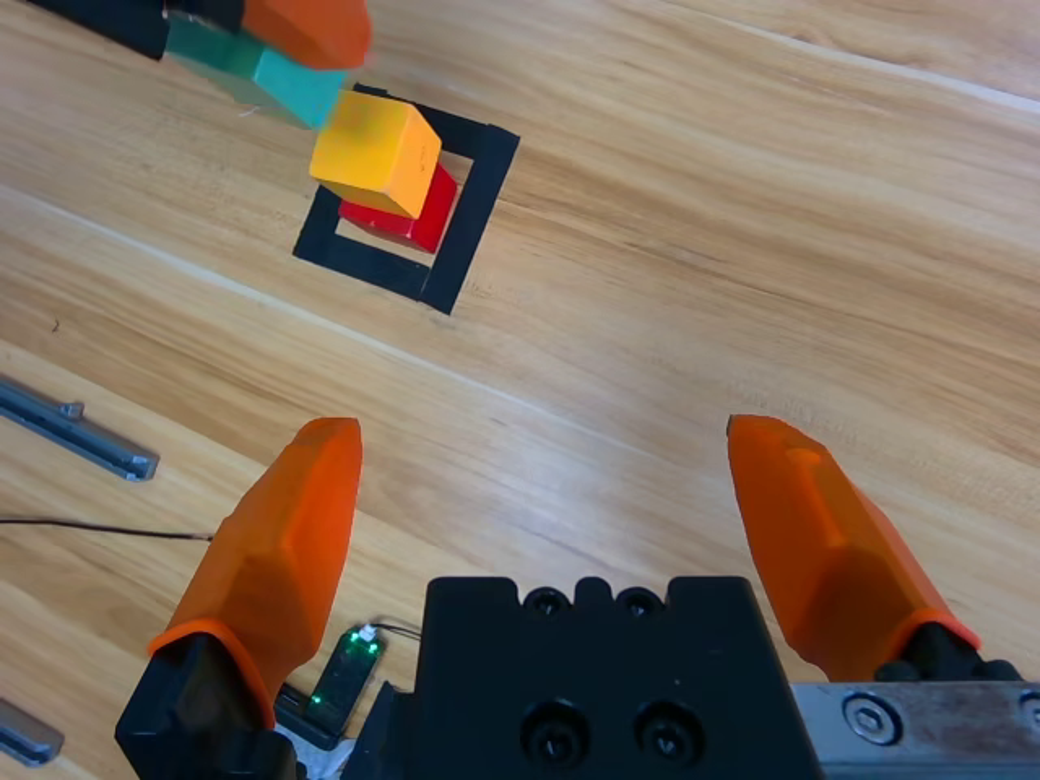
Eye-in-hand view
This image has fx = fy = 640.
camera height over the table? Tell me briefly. The camera is at 33.3 centimetres.
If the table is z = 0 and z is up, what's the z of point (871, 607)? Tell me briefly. Its height is 22.9 centimetres.
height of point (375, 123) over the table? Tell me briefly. Its height is 8.5 centimetres.
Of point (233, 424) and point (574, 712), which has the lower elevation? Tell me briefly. Point (233, 424) is lower.
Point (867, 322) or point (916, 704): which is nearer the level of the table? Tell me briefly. Point (867, 322) is lower.
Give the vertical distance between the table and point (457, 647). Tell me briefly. Its height is 26.2 centimetres.
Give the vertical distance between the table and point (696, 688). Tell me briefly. It's 26.2 centimetres up.
